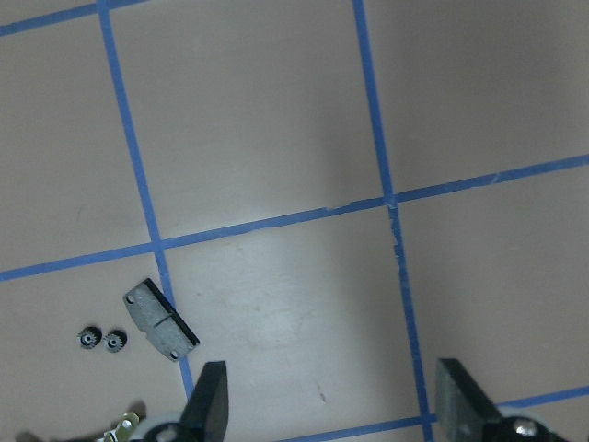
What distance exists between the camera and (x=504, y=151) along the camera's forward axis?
16.58 inches

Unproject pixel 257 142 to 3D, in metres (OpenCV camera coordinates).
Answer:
(-0.040, -0.080, 0.427)

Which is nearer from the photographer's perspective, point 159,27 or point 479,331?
point 159,27

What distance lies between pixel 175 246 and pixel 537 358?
395 millimetres

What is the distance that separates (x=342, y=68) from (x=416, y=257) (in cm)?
20.2

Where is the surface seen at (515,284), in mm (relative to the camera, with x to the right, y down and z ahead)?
(224, 63, 437)

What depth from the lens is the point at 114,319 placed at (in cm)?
45.3

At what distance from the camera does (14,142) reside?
43.3 centimetres

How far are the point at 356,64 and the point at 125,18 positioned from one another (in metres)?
0.229

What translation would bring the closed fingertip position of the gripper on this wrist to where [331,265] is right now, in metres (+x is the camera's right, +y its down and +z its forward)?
(0.023, -0.013, 0.280)

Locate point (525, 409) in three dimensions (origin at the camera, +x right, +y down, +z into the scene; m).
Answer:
(0.243, 0.199, 0.453)

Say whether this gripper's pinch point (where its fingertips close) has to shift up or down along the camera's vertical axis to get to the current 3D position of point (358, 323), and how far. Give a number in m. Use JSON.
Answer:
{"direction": "down", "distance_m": 0.048}

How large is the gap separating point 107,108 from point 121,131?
2.6 centimetres

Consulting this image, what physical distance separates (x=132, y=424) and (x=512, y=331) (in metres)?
0.413

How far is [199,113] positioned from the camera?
0.425 m

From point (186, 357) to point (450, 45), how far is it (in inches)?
16.35

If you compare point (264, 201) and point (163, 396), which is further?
point (163, 396)

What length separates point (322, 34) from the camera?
16.23 inches

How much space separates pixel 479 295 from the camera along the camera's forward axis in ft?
1.442

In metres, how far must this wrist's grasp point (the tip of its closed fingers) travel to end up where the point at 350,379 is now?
0.317

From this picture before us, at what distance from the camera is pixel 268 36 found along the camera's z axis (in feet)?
1.357

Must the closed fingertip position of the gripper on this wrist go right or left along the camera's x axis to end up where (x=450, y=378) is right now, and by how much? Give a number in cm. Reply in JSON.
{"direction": "right", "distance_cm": 3.6}

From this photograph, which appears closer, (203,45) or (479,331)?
(203,45)

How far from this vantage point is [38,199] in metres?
0.440

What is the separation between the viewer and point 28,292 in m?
0.452
